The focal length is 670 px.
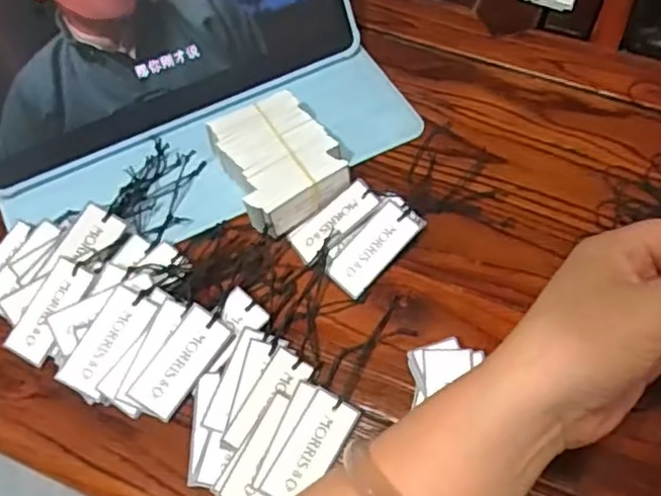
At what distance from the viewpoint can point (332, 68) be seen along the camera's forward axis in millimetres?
479

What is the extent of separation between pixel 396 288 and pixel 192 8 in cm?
22.2

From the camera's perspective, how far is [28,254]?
1.283 feet

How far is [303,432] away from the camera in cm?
33.2

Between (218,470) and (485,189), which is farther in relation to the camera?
(485,189)

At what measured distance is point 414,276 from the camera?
38.8 cm

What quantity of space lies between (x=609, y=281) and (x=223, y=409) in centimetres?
19.5

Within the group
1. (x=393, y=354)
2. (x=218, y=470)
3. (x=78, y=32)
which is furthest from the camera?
(x=78, y=32)

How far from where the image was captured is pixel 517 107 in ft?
1.508

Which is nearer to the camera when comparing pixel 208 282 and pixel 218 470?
pixel 218 470

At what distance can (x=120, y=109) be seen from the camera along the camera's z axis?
439mm

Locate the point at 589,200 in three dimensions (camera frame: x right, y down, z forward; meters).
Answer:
(0.164, -0.030, 0.414)

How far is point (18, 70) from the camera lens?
1.367 feet

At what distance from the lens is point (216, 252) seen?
398mm

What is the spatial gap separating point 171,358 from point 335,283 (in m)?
0.098

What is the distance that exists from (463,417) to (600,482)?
0.368ft

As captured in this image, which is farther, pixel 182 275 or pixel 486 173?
pixel 486 173

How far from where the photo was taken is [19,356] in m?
0.371

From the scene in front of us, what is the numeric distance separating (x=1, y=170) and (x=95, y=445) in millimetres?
189

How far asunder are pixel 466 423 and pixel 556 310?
5.7 centimetres

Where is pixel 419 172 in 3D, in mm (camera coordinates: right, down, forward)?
(58, -49, 430)

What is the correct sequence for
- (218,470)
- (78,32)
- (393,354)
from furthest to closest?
1. (78,32)
2. (393,354)
3. (218,470)

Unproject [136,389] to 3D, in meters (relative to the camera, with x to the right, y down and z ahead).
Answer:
(-0.099, 0.072, 0.349)
